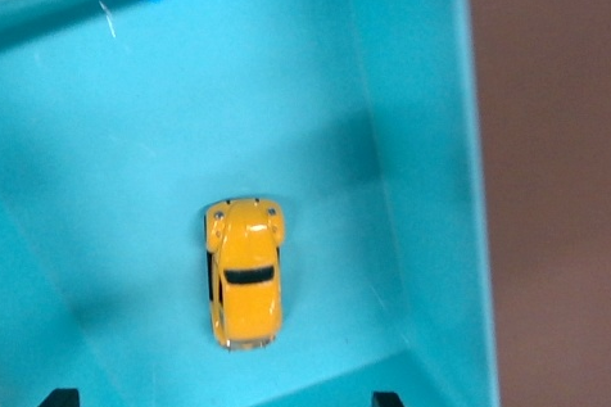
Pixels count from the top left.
Prompt: The car located at (244, 227) — how wide is it in reality?
[A] 44 millimetres
[B] 22 millimetres
Response: [A] 44 millimetres

